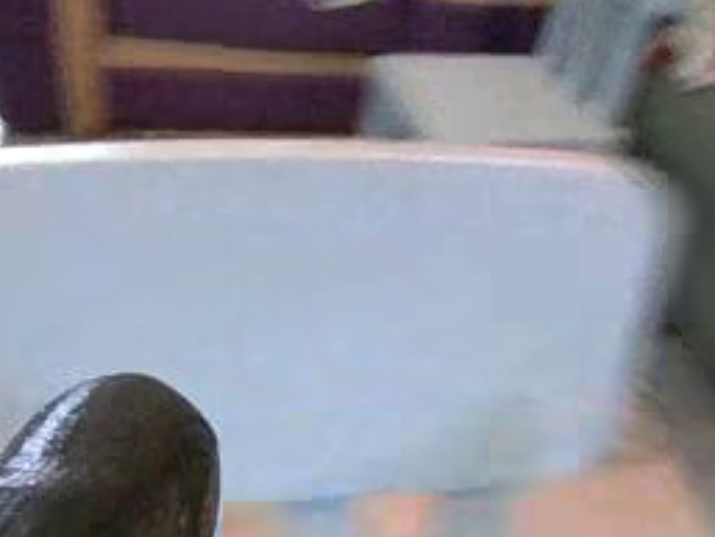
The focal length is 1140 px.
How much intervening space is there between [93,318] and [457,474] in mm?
195

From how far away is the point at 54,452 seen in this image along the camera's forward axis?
0.280 ft

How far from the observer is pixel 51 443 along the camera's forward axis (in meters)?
0.087

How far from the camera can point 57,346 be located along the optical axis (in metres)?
0.547

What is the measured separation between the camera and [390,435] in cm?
57.0

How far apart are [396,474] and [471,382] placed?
0.206 feet

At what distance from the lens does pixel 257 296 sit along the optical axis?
1.783 ft

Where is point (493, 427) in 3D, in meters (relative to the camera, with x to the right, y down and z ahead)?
(0.071, 0.081, 0.571)

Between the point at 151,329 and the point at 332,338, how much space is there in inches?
3.31

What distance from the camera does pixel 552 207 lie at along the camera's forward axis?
0.541 m

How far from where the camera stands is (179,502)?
3.66 inches

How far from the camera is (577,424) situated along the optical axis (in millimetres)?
572

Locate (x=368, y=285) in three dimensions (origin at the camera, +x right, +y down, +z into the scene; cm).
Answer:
(0.7, 0.9, 54.5)

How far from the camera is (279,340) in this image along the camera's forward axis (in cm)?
55.1

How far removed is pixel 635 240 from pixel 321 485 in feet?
0.658

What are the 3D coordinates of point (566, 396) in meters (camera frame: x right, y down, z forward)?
(0.107, 0.066, 0.568)
